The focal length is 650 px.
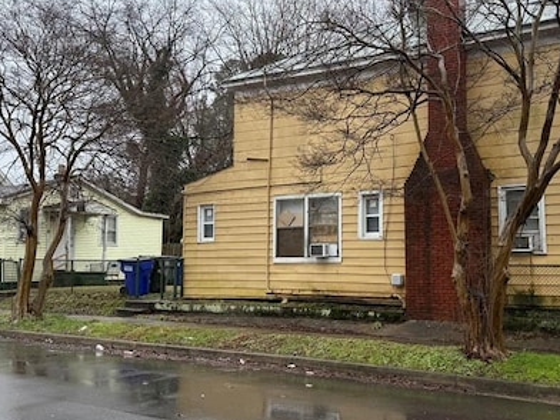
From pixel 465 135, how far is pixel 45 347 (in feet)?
32.3

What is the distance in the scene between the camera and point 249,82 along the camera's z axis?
17098 mm

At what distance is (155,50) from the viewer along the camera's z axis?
3599 cm

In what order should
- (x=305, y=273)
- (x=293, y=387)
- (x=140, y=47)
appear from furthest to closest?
(x=140, y=47)
(x=305, y=273)
(x=293, y=387)

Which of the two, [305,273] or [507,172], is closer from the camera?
[507,172]

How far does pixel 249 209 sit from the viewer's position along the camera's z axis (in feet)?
56.4

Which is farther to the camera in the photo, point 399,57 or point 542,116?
point 542,116

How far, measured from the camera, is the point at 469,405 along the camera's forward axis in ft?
26.5

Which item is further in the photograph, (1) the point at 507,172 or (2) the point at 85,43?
(2) the point at 85,43

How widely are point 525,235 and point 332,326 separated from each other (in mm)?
4624

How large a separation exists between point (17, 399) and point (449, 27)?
1030cm

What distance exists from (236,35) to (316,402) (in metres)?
30.0

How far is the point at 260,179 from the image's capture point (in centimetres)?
1709

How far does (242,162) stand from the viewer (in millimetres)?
17491

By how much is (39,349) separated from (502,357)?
9.25 m

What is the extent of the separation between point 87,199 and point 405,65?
703 inches

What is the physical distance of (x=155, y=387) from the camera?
933cm

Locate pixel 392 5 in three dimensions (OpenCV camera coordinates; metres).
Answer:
(1.86, -3.41, 10.65)

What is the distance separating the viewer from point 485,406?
797cm

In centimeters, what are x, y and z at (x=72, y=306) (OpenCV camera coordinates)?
(-620, 289, 2030)

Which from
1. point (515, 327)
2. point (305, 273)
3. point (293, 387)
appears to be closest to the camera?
point (293, 387)

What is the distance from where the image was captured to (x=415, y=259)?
14053mm

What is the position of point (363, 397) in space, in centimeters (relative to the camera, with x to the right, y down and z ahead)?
(111, 248, 857)
